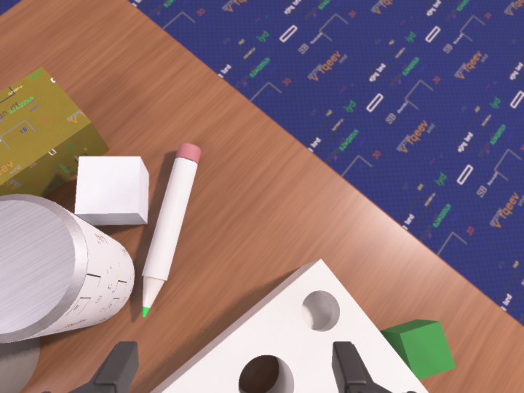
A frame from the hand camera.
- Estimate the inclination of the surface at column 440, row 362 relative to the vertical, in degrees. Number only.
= 90
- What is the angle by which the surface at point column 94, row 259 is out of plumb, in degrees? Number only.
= 0
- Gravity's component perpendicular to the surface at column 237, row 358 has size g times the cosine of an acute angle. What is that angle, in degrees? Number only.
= 0
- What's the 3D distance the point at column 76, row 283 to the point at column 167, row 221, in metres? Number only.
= 0.12
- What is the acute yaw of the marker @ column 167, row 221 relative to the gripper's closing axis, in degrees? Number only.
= 78
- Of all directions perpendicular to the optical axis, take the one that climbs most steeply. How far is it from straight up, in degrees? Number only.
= 73
